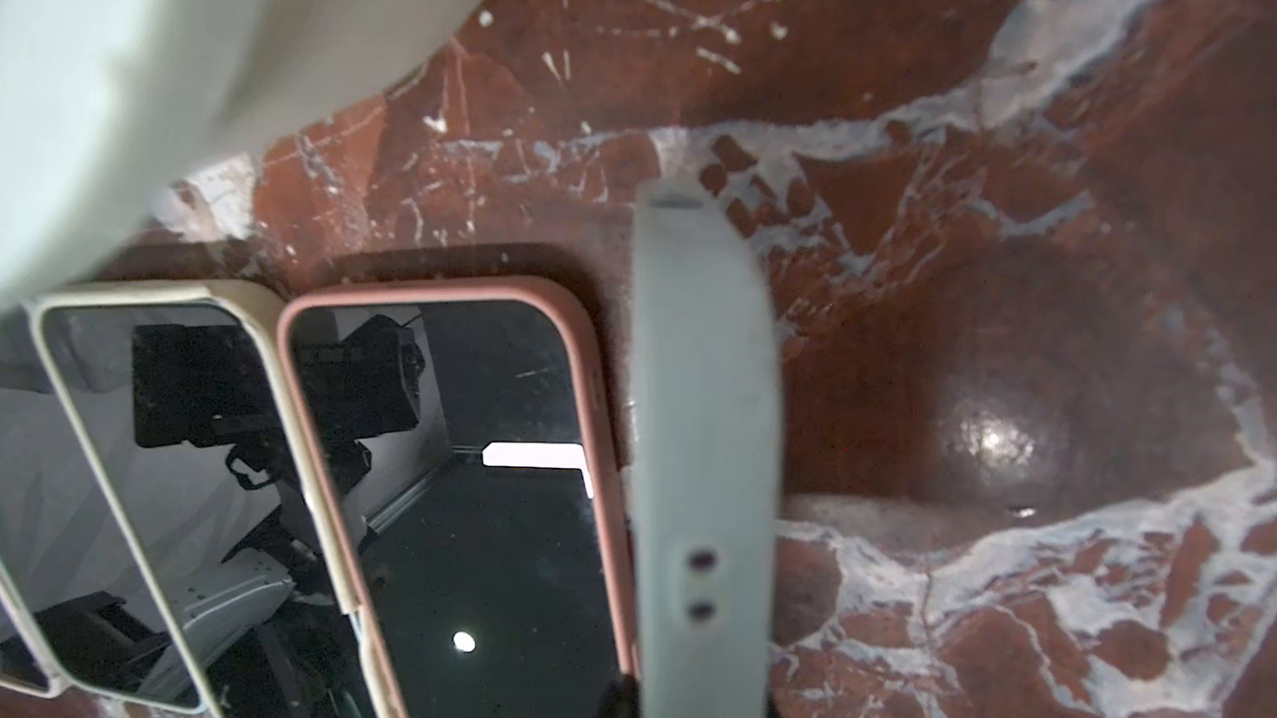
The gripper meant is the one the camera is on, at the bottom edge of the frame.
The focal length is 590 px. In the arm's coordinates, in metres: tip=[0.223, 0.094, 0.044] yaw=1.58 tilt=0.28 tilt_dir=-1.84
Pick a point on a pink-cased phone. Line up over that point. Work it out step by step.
Pink-cased phone: pixel (485, 289)
Going straight down, the gripper lands at: (734, 539)
Offset right in the image ≈ -0.050 m
Offset up in the image ≈ 0.051 m
Image right, in the arm's axes = (cos(yaw), sin(yaw)) = (cos(1.58), sin(1.58)) = (-0.009, 1.000)
Image up, in the arm's axes = (-sin(yaw), cos(yaw)) = (-1.000, -0.009)
Move = offset right · image right + offset up · image up = -0.050 · (-0.009, 1.000) + 0.051 · (-1.000, -0.009) = (-0.051, -0.050) m
Goal = tip + move = (0.223, 0.094) + (-0.051, -0.050) = (0.172, 0.044) m
Length of the move = √((-0.051)² + (-0.050)²) = 0.071 m
Lined up before moving (within 0.02 m)? 0.071 ≥ 0.02, so no
